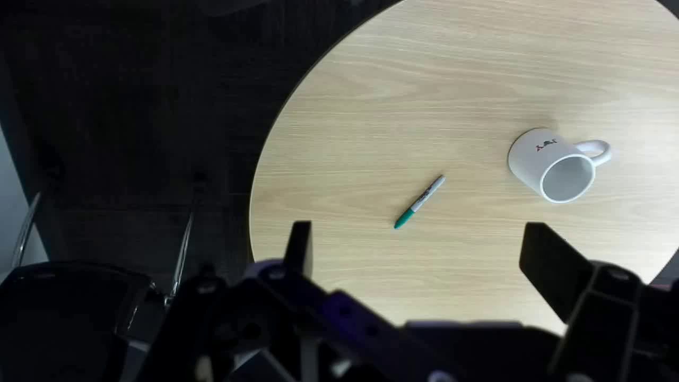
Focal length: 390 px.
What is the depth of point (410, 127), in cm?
65.7
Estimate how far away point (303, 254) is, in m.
0.13
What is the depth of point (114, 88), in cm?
130.7
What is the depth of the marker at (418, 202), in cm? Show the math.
Actual span ≈ 13.0 cm
Edges: (394, 228), (443, 176)
Span in pixels = √((443 - 394)² + (228 - 176)²) = 71 px
Depth = focal length × actual span / span in pixels = 390 × 13.0 / 71 = 71.4 cm
